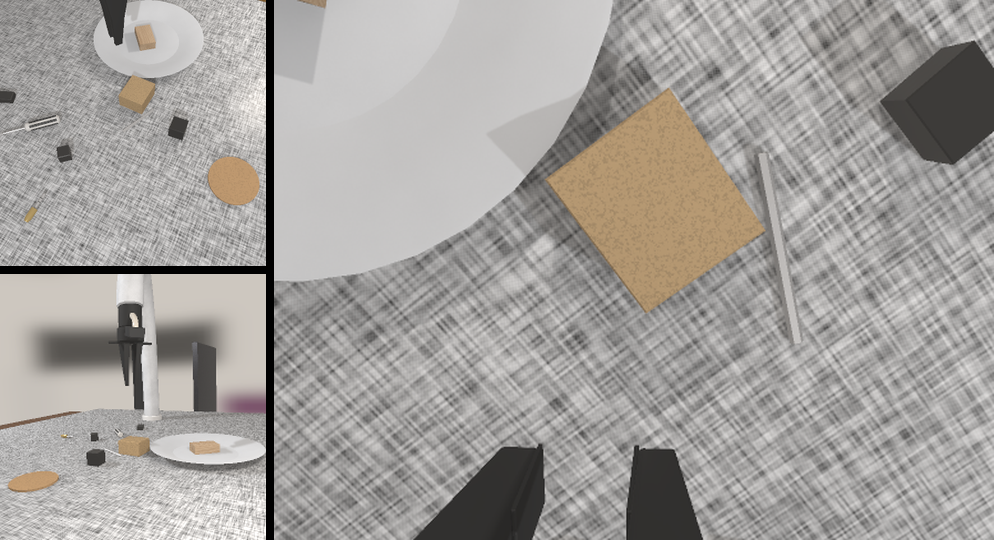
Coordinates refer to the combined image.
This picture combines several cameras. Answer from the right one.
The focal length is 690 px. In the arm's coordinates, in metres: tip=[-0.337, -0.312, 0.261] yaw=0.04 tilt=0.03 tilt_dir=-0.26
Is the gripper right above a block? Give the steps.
Block: pixel (951, 104)
Where the gripper would land: (626, 269)
Offset right in the picture ≈ 0.119 m
Offset up in the picture ≈ 0.068 m
Picture right, in the arm's axes = (cos(yaw), sin(yaw)) = (cos(0.04), sin(0.04)) = (0.999, 0.040)
Picture up, in the arm's axes = (-sin(yaw), cos(yaw)) = (-0.040, 0.999)
Move = offset right * picture right + offset up * picture up = 0.119 * (0.999, 0.040) + 0.068 * (-0.040, 0.999) = (0.116, 0.073) m
Goal = tip + move = (-0.337, -0.312) + (0.116, 0.073) = (-0.221, -0.239) m
Distance to move = sqrt(0.116^2 + 0.073^2) = 0.137 m
Lined up (within 0.02 m)? 0.137 >= 0.02, so no
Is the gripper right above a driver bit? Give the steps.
Driver bit: pixel (778, 246)
Where the gripper would land: (626, 269)
Offset right in the picture ≈ 0.064 m
Offset up in the picture ≈ 0.011 m
Picture right, in the arm's axes = (cos(yaw), sin(yaw)) = (cos(0.04), sin(0.04)) = (0.999, 0.040)
Picture up, in the arm's axes = (-sin(yaw), cos(yaw)) = (-0.040, 0.999)
Move = offset right * picture right + offset up * picture up = 0.064 * (0.999, 0.040) + 0.011 * (-0.040, 0.999) = (0.063, 0.014) m
Goal = tip + move = (-0.337, -0.312) + (0.063, 0.014) = (-0.274, -0.298) m
Distance to move = sqrt(0.063^2 + 0.014^2) = 0.065 m
Lined up (within 0.02 m)? 0.065 >= 0.02, so no
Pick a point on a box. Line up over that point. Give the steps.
Box: pixel (656, 202)
Where the gripper would land: (626, 269)
Offset right in the picture ≈ 0.012 m
Offset up in the picture ≈ 0.034 m
Picture right, in the arm's axes = (cos(yaw), sin(yaw)) = (cos(0.04), sin(0.04)) = (0.999, 0.040)
Picture up, in the arm's axes = (-sin(yaw), cos(yaw)) = (-0.040, 0.999)
Move = offset right * picture right + offset up * picture up = 0.012 * (0.999, 0.040) + 0.034 * (-0.040, 0.999) = (0.011, 0.034) m
Goal = tip + move = (-0.337, -0.312) + (0.011, 0.034) = (-0.326, -0.278) m
Distance to move = sqrt(0.011^2 + 0.034^2) = 0.036 m
Lined up before moving (within 0.02 m)? 0.036 >= 0.02, so no
